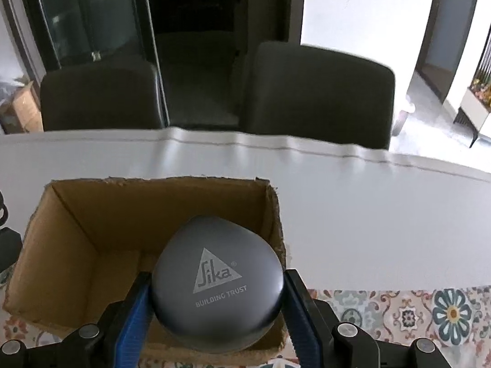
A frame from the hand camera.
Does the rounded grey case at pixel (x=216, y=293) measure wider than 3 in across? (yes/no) No.
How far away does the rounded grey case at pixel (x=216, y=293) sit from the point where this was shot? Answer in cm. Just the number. 9.8
